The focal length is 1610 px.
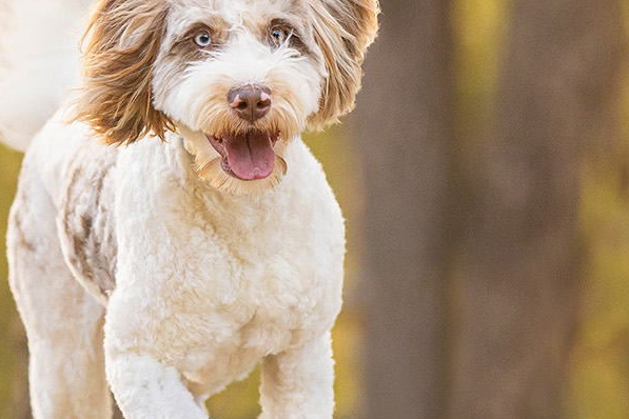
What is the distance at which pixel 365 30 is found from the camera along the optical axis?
4.28 meters

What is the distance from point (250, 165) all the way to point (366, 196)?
6.88m

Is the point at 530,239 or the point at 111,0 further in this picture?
the point at 530,239

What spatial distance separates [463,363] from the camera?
1055 centimetres

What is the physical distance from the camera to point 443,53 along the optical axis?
10717mm

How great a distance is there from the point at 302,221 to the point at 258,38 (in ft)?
1.71

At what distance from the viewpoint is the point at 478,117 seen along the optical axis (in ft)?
36.5

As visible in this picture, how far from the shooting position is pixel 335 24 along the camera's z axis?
4.14m

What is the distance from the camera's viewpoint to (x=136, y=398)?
4.08 meters

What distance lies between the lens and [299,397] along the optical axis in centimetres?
425

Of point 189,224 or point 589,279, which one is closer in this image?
point 189,224

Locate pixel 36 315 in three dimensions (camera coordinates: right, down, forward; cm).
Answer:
(-85, 32, 489)

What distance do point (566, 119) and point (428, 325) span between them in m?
1.63

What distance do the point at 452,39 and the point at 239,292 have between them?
6.91 m

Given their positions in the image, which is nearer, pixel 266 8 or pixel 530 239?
pixel 266 8

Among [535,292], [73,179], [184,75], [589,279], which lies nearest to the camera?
[184,75]

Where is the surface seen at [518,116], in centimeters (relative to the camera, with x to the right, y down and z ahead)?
(130, -60, 1039)

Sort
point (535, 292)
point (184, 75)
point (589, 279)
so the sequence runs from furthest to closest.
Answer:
point (589, 279) > point (535, 292) > point (184, 75)

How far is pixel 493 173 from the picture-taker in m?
10.5

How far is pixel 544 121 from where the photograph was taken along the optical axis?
33.9 feet

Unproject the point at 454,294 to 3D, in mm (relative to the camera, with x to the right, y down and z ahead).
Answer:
(927, 563, 10805)

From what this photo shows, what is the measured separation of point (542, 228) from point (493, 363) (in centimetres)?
92

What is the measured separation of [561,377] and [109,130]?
7.04 meters
